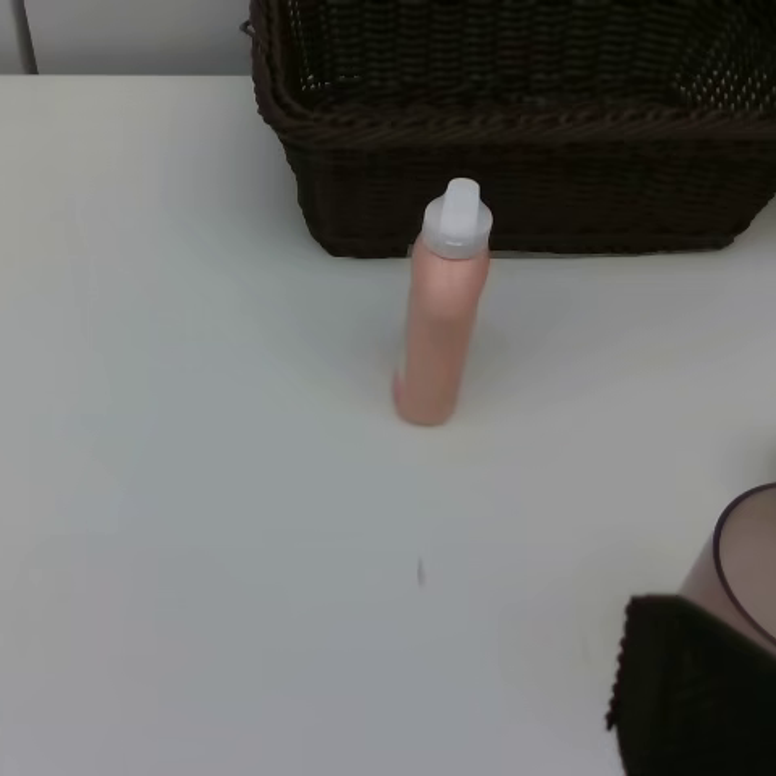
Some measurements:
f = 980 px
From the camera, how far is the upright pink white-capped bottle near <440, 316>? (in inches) 16.2 in
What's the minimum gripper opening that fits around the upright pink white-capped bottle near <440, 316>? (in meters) 0.029 m
